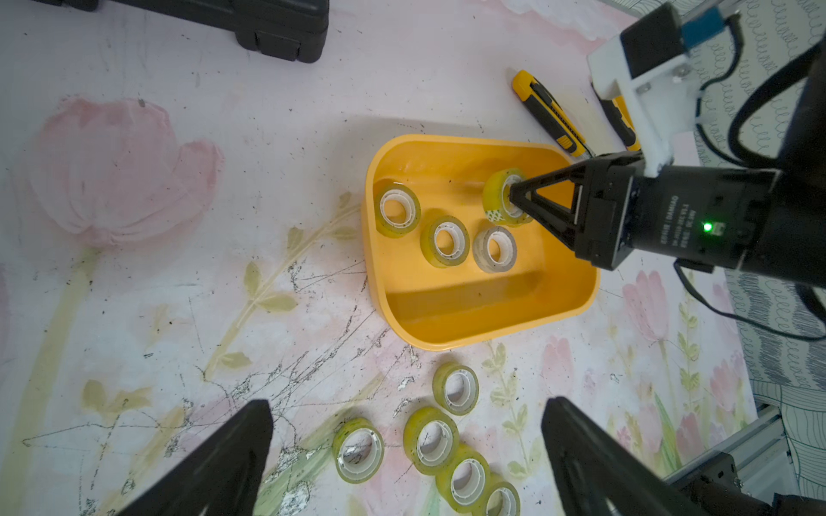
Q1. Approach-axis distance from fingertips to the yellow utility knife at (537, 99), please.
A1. 35.5 cm

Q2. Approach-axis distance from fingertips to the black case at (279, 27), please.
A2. 22.2 cm

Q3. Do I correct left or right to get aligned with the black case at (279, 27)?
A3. left

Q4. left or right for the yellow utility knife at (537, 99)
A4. right

